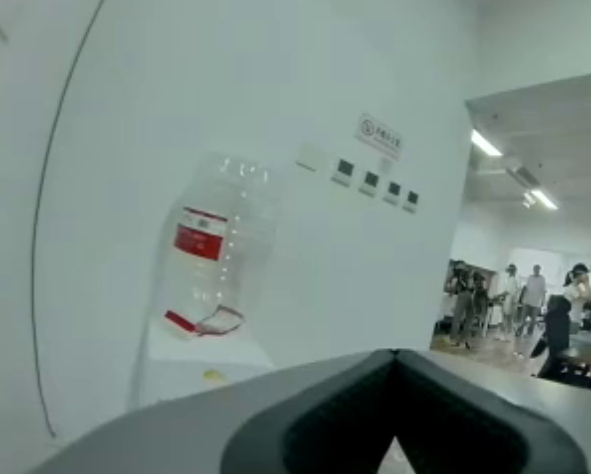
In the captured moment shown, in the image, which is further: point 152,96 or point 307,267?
point 307,267

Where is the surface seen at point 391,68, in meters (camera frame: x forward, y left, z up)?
(1.147, -0.384, 0.744)

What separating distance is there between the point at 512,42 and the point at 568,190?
4.149m

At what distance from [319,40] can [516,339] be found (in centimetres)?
473.9

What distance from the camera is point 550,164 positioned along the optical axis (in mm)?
3509

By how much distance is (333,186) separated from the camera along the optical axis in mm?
1097

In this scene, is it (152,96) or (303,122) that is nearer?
(152,96)

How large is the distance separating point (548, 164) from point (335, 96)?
456.5cm

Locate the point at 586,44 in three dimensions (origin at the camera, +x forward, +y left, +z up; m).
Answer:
(0.766, -1.257, 0.890)

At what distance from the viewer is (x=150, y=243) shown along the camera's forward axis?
0.865 meters

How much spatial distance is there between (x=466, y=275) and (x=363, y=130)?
3.658 metres

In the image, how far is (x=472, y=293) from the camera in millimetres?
3744

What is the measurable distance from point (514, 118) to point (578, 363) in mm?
3076

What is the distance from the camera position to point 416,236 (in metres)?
1.308

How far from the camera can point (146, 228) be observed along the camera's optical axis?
854 mm

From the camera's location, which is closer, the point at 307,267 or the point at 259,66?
the point at 259,66

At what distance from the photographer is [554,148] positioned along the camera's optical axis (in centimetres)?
315.1

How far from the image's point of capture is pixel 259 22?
90.2cm

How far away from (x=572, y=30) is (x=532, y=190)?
11.879ft

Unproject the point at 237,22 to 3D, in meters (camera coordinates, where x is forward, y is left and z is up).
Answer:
(0.873, 0.228, 0.681)

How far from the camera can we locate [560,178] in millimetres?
3586
